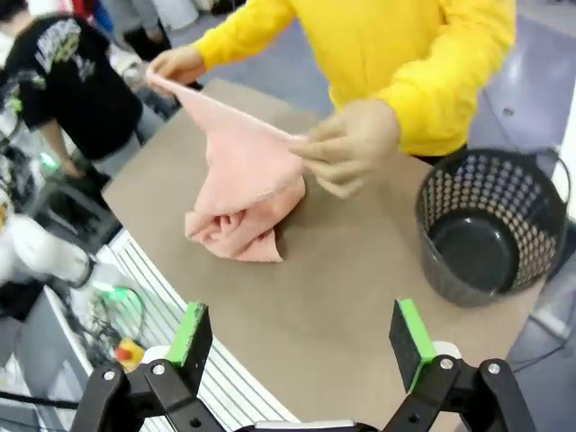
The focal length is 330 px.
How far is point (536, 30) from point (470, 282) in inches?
112.80

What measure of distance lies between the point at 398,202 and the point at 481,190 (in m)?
0.19

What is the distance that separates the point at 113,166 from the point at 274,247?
3.231 feet

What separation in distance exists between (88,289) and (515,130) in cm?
224.9

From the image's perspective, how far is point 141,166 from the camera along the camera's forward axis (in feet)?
3.30

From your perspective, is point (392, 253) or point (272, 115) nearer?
point (392, 253)

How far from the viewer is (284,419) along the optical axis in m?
0.66

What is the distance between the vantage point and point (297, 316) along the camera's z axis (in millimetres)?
631

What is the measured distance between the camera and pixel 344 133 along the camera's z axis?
0.36 m

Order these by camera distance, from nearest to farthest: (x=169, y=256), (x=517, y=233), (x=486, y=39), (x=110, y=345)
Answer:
(x=486, y=39), (x=517, y=233), (x=169, y=256), (x=110, y=345)

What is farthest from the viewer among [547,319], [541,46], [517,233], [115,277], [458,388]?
[541,46]

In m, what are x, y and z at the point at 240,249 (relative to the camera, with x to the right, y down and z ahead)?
(-0.105, 0.061, 0.700)

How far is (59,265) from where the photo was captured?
0.77 metres

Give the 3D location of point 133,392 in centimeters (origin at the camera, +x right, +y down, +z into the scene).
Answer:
(-5.3, 5.8, 9.1)

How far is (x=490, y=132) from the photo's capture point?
1626mm

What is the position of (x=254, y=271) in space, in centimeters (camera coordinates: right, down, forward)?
(-7.6, 10.9, 70.6)

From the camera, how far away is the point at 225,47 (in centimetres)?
62.8

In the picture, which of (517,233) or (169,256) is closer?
(517,233)

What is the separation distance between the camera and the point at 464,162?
0.48 meters

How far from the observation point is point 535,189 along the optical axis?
0.42m

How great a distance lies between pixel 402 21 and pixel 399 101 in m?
0.26

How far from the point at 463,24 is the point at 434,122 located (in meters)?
0.21

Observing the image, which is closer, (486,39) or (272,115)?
(486,39)
